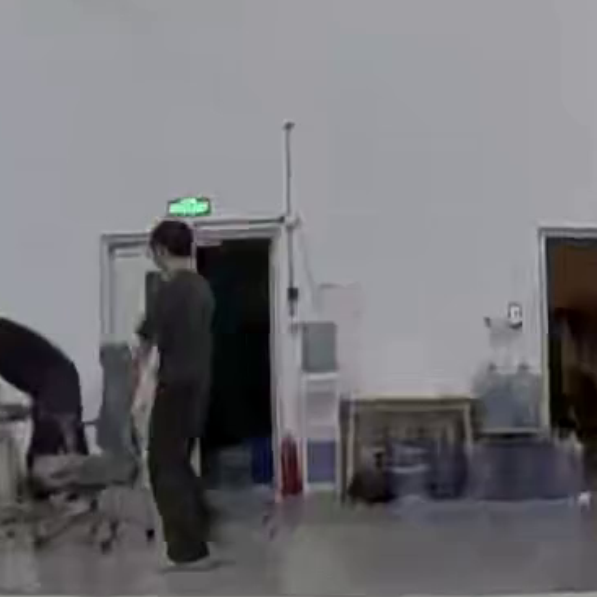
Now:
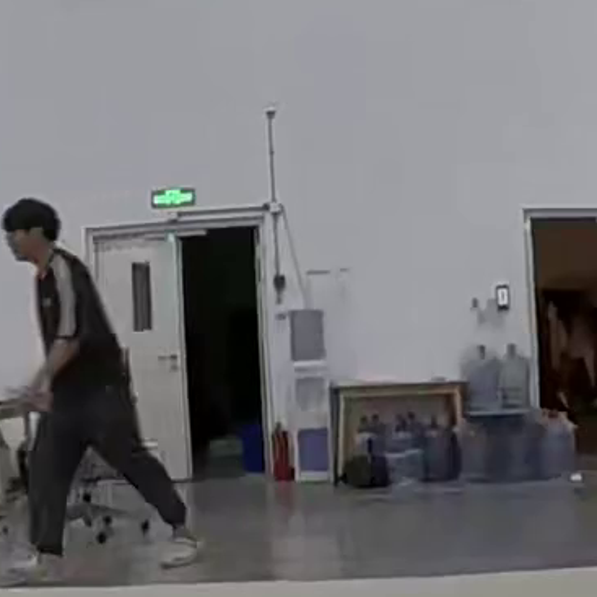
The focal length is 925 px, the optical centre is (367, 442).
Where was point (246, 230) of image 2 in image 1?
[260, 241]
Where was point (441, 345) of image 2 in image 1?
[453, 362]
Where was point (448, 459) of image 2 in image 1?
[456, 476]
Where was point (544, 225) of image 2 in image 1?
[559, 244]
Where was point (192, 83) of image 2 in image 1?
[211, 94]
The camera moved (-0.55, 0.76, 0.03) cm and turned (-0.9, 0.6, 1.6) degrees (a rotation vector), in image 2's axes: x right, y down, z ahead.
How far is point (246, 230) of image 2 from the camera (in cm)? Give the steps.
Match in image 1: (260, 241)
Lens distortion: small
Corrected for the turn = (260, 241) rotated by (0.9, -0.6, -1.6) degrees = (244, 229)
Disparity in x = 244 - 246 = -2 px, too small to triangulate
Estimated depth ~ 703.7 cm
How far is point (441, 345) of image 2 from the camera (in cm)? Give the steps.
Match in image 1: (453, 362)
Lens distortion: small
Corrected for the turn = (453, 362) rotated by (0.9, -0.6, -1.6) degrees = (441, 345)
Disparity in x = 441 - 441 = 0 px, too small to triangulate
Estimated depth ~ 714.2 cm
